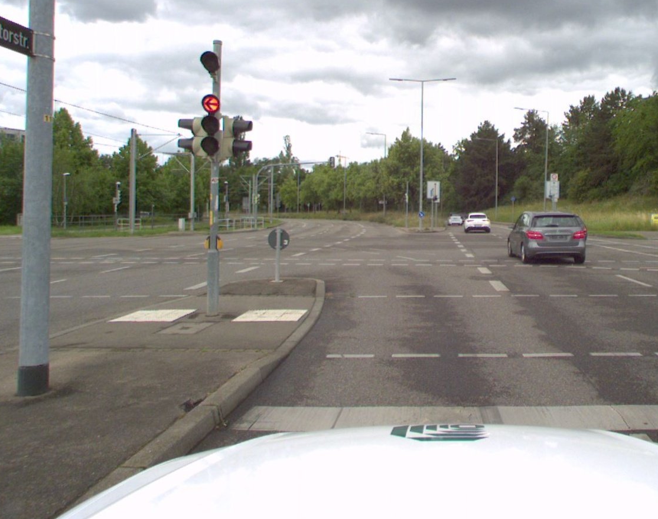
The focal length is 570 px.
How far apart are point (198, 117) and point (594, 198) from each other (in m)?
65.4

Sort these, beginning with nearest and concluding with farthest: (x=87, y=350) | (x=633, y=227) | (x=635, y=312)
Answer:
(x=87, y=350), (x=635, y=312), (x=633, y=227)

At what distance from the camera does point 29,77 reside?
15.7ft

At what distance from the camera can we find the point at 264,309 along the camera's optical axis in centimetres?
902

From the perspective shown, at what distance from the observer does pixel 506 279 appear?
1195 centimetres

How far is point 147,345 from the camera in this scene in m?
7.01

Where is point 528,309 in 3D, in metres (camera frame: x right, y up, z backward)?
(3.03, -0.76, -8.34)

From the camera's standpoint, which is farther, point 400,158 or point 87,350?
point 400,158

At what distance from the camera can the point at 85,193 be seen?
57.3 meters

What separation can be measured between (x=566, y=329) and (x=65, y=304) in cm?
818

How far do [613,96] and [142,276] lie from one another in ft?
213

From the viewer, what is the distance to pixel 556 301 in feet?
29.4

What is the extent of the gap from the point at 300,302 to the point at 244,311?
1.01m

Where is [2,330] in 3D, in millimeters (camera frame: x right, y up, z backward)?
(-4108, -866, -8431)

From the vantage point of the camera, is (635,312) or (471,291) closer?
(635,312)

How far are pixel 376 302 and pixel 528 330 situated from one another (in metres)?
3.10

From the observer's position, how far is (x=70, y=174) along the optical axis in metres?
56.4

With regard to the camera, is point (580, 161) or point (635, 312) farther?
point (580, 161)

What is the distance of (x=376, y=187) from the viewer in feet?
236

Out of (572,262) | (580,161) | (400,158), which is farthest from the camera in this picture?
(580,161)

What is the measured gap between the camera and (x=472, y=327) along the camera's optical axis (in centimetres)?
725

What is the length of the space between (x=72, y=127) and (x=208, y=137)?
219 feet

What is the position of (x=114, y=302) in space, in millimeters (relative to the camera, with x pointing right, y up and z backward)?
(-3484, -682, -10563)
